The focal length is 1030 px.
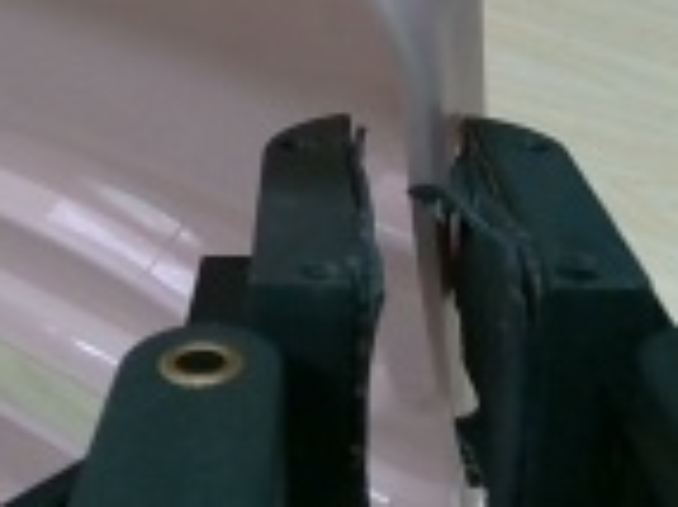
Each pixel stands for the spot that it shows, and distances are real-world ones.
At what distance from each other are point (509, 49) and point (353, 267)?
406mm

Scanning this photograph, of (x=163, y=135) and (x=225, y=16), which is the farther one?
(x=163, y=135)

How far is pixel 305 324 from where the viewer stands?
0.251ft

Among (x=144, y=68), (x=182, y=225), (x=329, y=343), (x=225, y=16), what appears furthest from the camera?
(x=182, y=225)

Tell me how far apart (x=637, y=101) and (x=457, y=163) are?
360 millimetres

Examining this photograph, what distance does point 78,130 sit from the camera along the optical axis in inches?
7.95

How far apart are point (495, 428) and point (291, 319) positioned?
0.020 meters

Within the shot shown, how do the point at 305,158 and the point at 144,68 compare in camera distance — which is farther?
the point at 144,68

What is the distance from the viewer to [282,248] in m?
0.080

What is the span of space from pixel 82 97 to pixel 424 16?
113mm

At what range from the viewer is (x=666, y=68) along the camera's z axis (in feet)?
1.470

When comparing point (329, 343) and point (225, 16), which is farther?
point (225, 16)

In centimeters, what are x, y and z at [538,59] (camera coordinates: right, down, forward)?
(9.0, -8.8, 46.0)

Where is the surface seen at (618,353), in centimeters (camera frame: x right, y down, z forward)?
(2.0, 0.7, 7.5)

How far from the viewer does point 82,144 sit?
0.207 m

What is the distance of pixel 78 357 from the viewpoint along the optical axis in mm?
236

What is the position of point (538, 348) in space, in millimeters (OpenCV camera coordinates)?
(14, 7, 75)

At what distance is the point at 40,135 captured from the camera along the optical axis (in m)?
0.212

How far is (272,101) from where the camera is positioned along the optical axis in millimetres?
158

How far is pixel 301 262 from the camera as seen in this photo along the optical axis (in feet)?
0.257

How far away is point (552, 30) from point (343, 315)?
420 millimetres

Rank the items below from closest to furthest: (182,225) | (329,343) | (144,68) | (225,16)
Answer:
(329,343), (225,16), (144,68), (182,225)
